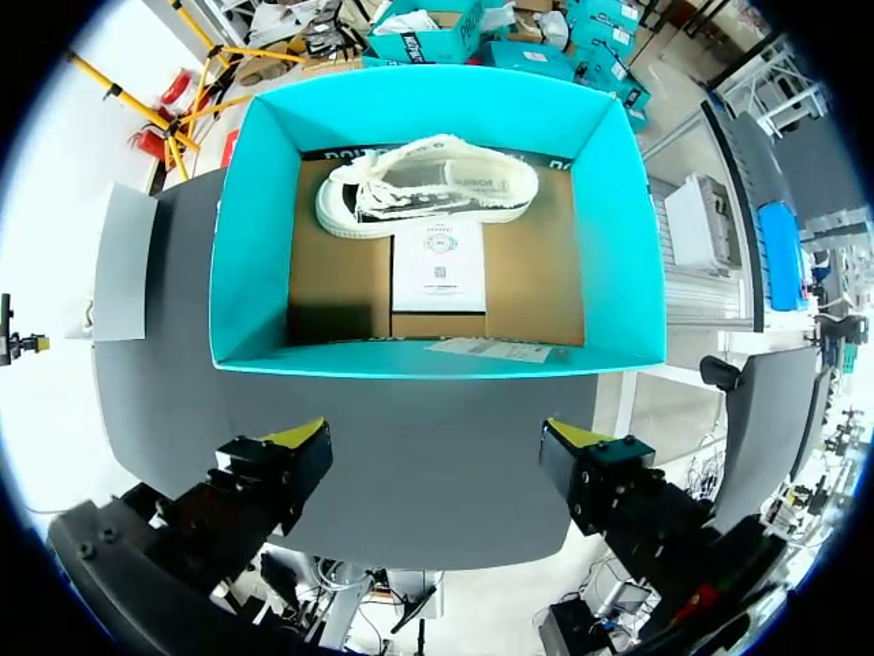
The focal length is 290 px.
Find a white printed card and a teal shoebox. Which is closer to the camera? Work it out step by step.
White printed card: pixel (437, 267), depth ≈ 34.6 cm
Teal shoebox: pixel (434, 358), depth ≈ 23.3 cm
Depths: 23.3 < 34.6
Answer: teal shoebox
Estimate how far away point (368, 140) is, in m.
0.300
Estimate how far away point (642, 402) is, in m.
1.044
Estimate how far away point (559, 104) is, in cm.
22.2
